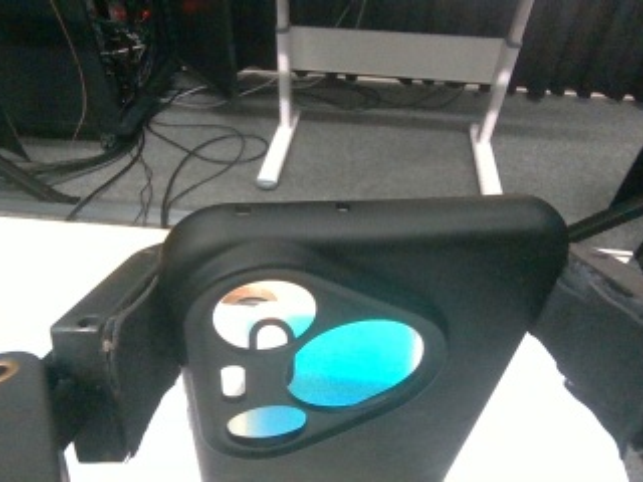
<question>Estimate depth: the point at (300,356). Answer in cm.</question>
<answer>From where the picture was taken, the point at (300,356) is about 8.5 centimeters away.</answer>
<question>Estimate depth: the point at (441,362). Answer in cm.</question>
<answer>From where the picture was taken, the point at (441,362) is about 9.0 centimeters away.</answer>
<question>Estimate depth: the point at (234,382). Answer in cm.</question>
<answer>From where the picture was taken, the point at (234,382) is about 8.5 centimeters away.</answer>
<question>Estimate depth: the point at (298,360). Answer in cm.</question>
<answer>From where the picture was taken, the point at (298,360) is about 8.5 centimeters away.</answer>
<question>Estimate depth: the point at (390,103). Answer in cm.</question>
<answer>From where the picture was taken, the point at (390,103) is about 191.1 centimeters away.</answer>
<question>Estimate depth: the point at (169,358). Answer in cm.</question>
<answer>From where the picture was taken, the point at (169,358) is about 8.3 centimeters away.</answer>
